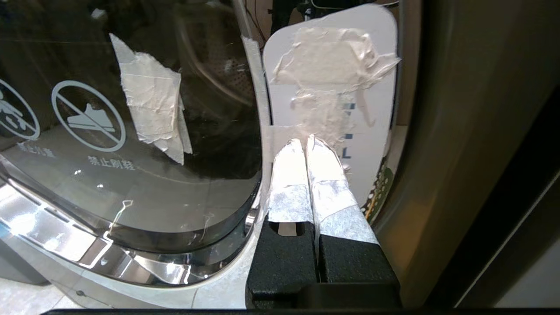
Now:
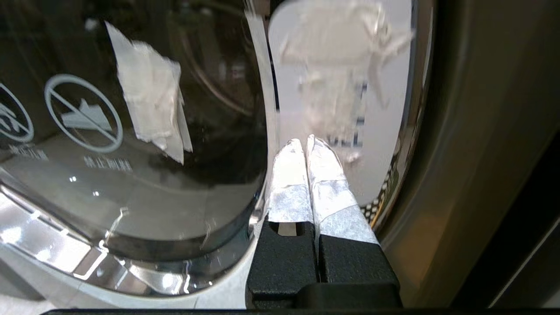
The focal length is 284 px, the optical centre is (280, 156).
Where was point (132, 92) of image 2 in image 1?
[134, 99]
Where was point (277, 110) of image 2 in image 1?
[271, 124]
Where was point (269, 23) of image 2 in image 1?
[261, 46]
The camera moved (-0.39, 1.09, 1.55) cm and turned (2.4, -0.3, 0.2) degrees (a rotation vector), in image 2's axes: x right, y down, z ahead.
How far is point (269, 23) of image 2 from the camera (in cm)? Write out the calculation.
Match in image 1: (261, 46)
Lens distortion: small
Corrected for the turn = (261, 46) rotated by (-2.4, 0.3, -0.2) degrees = (262, 60)
Disparity in y = 60 − 23 = 37 px
Pixels from centre = 60 − 156 = -96 px
Depth = (focal length × move down − pixels from centre × move ahead) ÷ disparity = (284 × 1.09 − (-96) × 1.55) ÷ 37 = (309.56 − (-148.8)) ÷ 37 = 458.36 ÷ 37 = 12.4 cm
